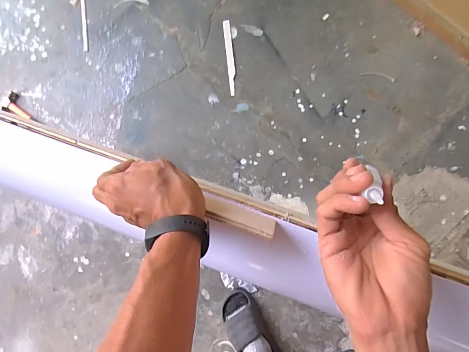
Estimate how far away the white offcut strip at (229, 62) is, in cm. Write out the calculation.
Opposite edges: (226, 20), (234, 96)
Actual span: about 25.4 cm
Span in pixels = sqrt((234 - 226)^2 + (96 - 20)^2) = 76 px
Focal length: about 300 px
Depth = focal length * actual span / span in pixels = 300 * 25.4 / 76 = 100.3 cm
